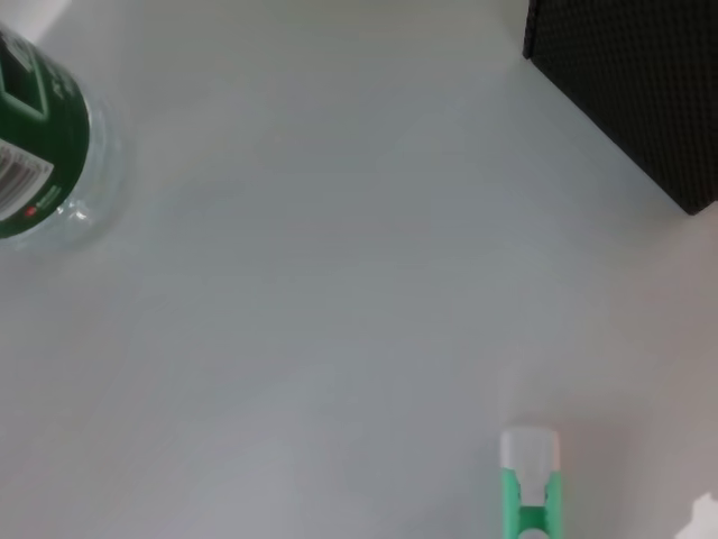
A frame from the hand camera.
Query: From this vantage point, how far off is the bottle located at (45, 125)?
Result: Approximately 6.7 inches.
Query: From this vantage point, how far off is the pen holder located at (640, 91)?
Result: Approximately 6.5 inches.
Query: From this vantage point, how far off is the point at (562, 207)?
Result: Approximately 7.9 inches.
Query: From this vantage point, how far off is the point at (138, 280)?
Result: Approximately 8.6 inches.
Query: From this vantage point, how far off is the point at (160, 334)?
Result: Approximately 8.4 inches.
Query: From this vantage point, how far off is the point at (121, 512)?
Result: Approximately 8.2 inches.
